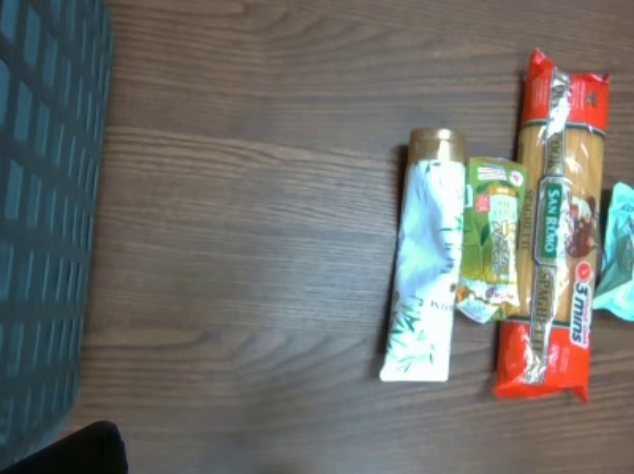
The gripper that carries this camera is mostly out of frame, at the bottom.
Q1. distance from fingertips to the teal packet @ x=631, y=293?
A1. About 43.3 cm from the teal packet @ x=631, y=293.

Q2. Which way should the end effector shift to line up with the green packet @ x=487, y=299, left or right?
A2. Looks like right.

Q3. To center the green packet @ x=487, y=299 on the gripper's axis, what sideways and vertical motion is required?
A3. Move the gripper 8.4 cm to the right and 13.8 cm down.

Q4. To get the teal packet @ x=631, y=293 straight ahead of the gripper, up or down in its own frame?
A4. For pointing at the teal packet @ x=631, y=293, the required vertical shift in the gripper's own frame is down.

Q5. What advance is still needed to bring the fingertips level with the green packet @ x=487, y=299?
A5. About 30.3 cm.

